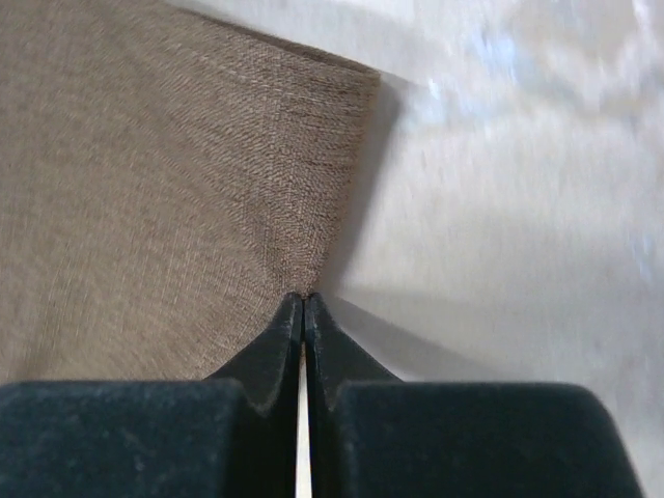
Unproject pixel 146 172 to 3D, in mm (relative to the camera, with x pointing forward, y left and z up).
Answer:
(160, 67, 28)

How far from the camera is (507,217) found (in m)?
0.132

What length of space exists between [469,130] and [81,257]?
152 mm

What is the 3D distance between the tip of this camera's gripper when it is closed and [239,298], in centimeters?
2.5

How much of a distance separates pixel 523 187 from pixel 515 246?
0.056 feet

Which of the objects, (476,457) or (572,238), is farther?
(572,238)

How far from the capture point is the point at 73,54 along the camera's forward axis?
158 millimetres

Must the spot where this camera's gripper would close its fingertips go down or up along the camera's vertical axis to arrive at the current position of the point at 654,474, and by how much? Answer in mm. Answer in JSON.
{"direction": "down", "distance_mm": 50}

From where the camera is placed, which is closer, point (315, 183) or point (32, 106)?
point (315, 183)

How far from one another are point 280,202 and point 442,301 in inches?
2.37

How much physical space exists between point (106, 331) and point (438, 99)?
0.503 feet

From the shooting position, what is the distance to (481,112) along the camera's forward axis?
0.417ft

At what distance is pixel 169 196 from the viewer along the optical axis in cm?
15.9

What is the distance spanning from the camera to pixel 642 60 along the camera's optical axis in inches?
4.49

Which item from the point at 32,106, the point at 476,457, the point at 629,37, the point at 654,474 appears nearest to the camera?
the point at 476,457

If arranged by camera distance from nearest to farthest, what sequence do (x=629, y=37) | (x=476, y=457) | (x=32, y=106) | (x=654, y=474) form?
(x=476, y=457), (x=629, y=37), (x=654, y=474), (x=32, y=106)

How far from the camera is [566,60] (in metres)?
0.118

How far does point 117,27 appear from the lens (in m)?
0.151

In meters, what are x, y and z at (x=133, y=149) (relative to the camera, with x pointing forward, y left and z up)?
(0.159, 0.072, 0.036)

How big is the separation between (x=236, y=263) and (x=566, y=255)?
0.337 ft

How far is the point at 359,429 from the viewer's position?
3.2 cm

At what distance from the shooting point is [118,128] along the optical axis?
159 mm

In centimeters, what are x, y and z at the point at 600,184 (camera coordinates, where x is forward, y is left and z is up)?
(12.3, -7.1, 1.7)

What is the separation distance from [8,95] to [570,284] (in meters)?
0.211

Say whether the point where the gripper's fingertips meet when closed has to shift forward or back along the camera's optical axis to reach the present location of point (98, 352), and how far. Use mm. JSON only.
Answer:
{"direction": "forward", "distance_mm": 34}

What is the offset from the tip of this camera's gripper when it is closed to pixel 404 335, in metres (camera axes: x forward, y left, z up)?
(0.001, -0.033, -0.011)

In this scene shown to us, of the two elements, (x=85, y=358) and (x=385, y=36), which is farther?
(x=85, y=358)
